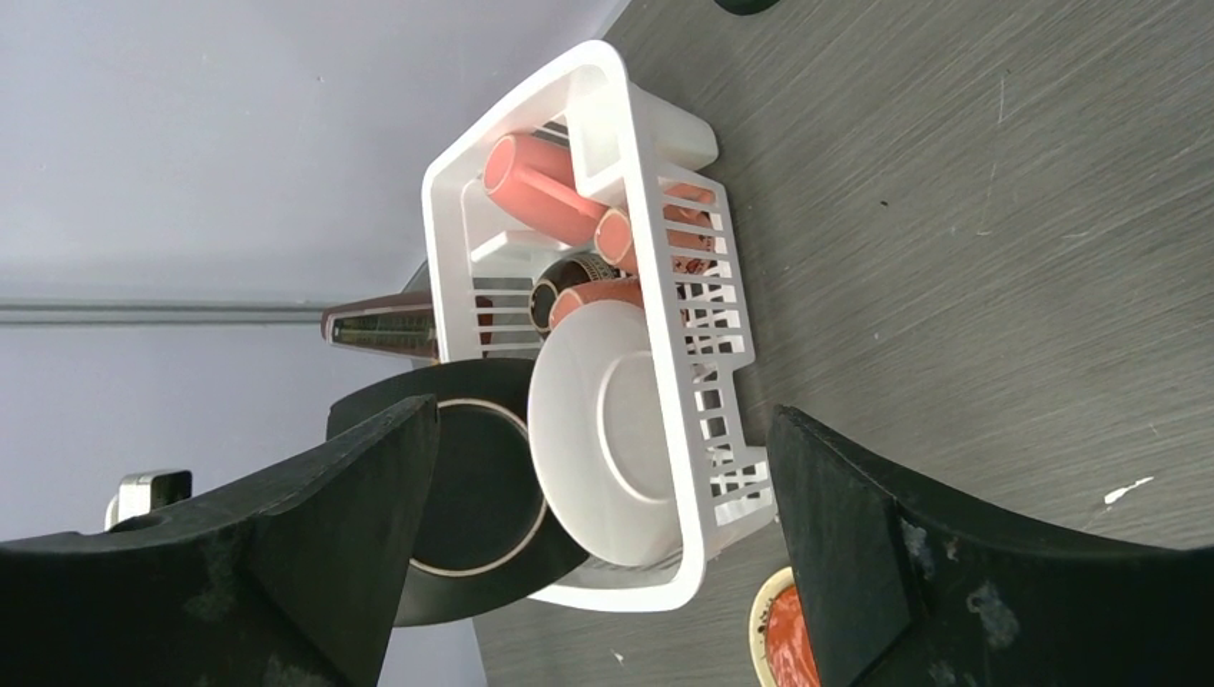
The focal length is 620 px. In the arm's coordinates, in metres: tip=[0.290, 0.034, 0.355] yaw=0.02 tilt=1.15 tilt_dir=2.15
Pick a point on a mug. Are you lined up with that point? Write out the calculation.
Mug: pixel (528, 165)
Where the gripper would land if it went straight down: (1034, 377)
Error right in the image ≈ -0.341 m
Error up in the image ≈ 0.176 m
Image right, in the arm's axes = (cos(yaw), sin(yaw)) = (cos(0.02), sin(0.02)) = (1.000, 0.020)
Image up, in the arm's axes = (-sin(yaw), cos(yaw)) = (-0.020, 1.000)
Move = error right × image right + error up × image up = -0.341 × (1.000, 0.020) + 0.176 × (-0.020, 1.000) = (-0.345, 0.169) m
Target = tip + move = (0.290, 0.034) + (-0.345, 0.169) = (-0.055, 0.203) m
Distance to move = √((-0.345)² + 0.169²) = 0.384 m
Lined up (within 0.02 m)? 0.384 ≥ 0.02, so no
